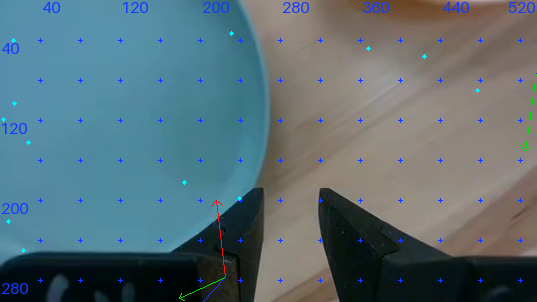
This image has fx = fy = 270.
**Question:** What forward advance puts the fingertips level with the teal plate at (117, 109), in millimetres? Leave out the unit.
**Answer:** 39

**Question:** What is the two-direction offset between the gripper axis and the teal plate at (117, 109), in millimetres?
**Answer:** left 87 / up 30

